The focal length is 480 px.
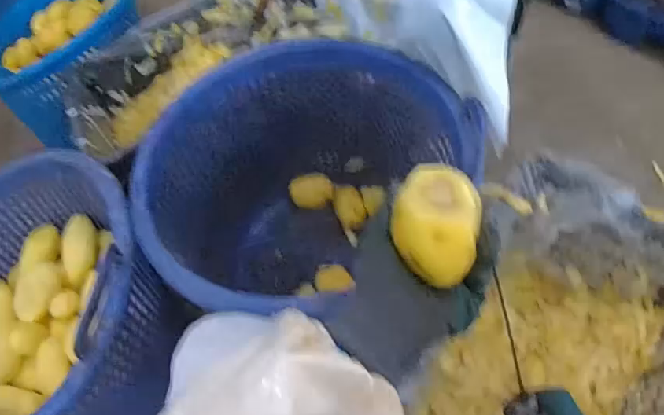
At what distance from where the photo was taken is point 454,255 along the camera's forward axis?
311 mm

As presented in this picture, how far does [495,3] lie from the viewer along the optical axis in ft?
1.786

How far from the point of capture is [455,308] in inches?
13.38

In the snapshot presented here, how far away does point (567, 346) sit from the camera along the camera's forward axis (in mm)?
689

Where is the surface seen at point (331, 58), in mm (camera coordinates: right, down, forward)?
(-5, -231, 719)

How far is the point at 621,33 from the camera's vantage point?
3.624ft

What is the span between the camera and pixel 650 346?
1.996 feet

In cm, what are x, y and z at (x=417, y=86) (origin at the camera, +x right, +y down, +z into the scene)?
(12.0, -18.1, 68.6)

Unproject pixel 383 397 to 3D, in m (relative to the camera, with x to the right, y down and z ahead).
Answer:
(0.030, 0.116, 0.277)

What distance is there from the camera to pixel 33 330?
63.8cm

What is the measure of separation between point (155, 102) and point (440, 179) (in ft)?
2.714

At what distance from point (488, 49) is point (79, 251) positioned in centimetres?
68.4

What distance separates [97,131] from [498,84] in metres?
0.717

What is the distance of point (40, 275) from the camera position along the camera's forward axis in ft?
2.238

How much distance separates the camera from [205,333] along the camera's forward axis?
37.5 cm
